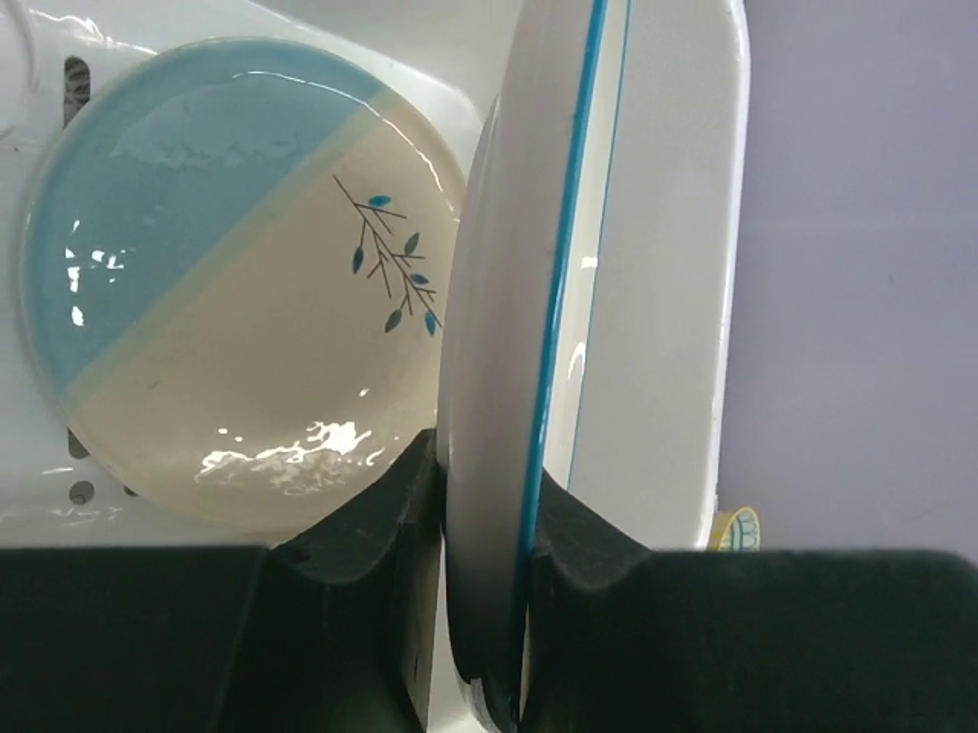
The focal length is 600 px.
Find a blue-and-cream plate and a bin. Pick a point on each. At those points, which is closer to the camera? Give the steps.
Blue-and-cream plate: at (228, 292), depth ≈ 24.2 cm
Bin: at (674, 228), depth ≈ 28.0 cm
Depths: 24.2 < 28.0
Closer: blue-and-cream plate
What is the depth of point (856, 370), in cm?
62.7
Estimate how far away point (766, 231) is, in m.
0.661
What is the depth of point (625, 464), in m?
0.299
